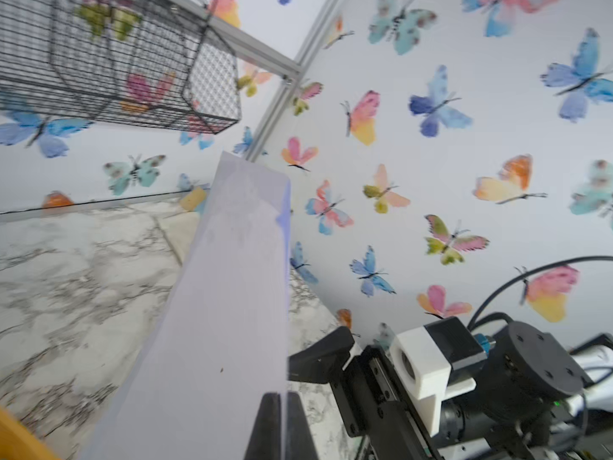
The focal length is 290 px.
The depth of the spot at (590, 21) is 59 centimetres.
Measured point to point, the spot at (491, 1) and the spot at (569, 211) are 43 centimetres apart.
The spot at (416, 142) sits 75 centimetres from the camera.
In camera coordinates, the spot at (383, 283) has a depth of 85 centimetres.
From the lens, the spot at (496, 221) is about 70 centimetres away.
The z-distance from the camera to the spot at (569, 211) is 65 centimetres.
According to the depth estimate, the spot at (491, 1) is 65 centimetres from the camera.
